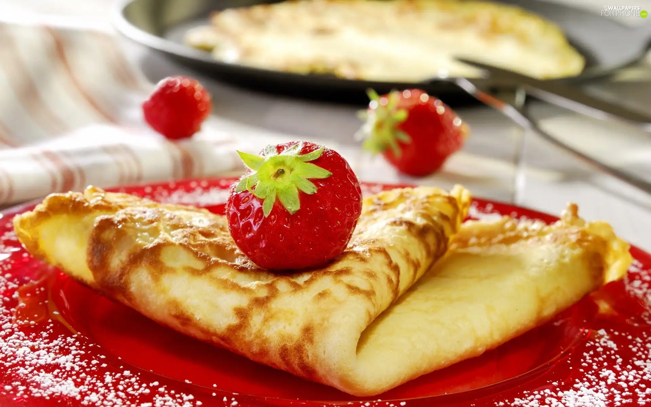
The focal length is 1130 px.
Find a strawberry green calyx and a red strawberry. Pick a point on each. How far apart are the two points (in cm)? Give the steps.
Strawberry green calyx: pixel (281, 176), depth ≈ 28.2 cm
Red strawberry: pixel (293, 206), depth ≈ 28.1 cm
Offset in the image plane ≈ 0.8 cm
Depth offset = 28.2 - 28.1 = 0.1 cm
Total distance = √(offset in the image plane² + depth offset²) = √(0.8² + 0.1²) = 0.8 cm
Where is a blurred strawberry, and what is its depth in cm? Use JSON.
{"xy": [411, 131], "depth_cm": 48.3}
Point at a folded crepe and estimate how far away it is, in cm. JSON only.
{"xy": [337, 295], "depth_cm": 27.8}
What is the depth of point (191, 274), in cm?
29.0
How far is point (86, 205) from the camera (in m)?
0.312
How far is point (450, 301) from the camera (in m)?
0.301
